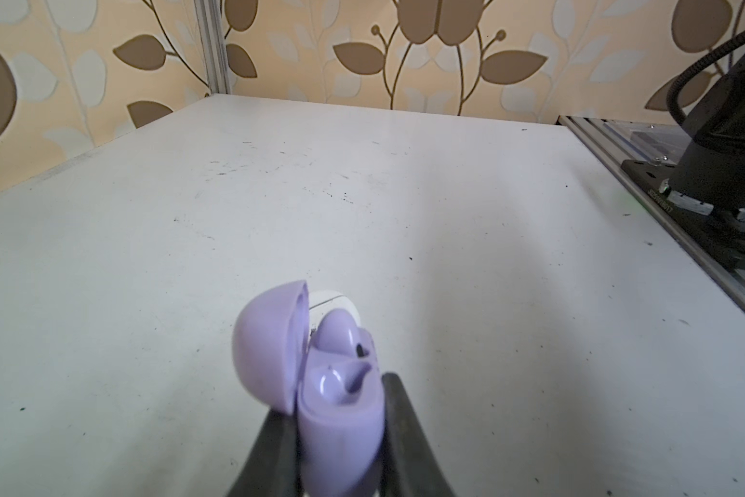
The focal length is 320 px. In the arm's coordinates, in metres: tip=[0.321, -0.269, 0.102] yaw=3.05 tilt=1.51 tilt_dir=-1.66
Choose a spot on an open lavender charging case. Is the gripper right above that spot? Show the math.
Open lavender charging case: pixel (338, 439)
Where the gripper would land: (340, 393)
Offset right in the picture ≈ 0.000 m
Offset up in the picture ≈ -0.020 m
Picture right, in the arm's axes = (cos(yaw), sin(yaw)) = (cos(3.05), sin(3.05)) = (-0.996, 0.091)
Picture up, in the arm's axes = (-sin(yaw), cos(yaw)) = (-0.091, -0.996)
Move = offset right × picture right + offset up × picture up = 0.000 × (-0.996, 0.091) + (-0.020) × (-0.091, -0.996) = (0.002, 0.020) m
Target = tip + move = (0.321, -0.269) + (0.002, 0.020) = (0.323, -0.249) m
Length of the move = √(0.002² + 0.020²) = 0.02010 m
Lined up (within 0.02 m)? 0.02010 ≥ 0.02, so no
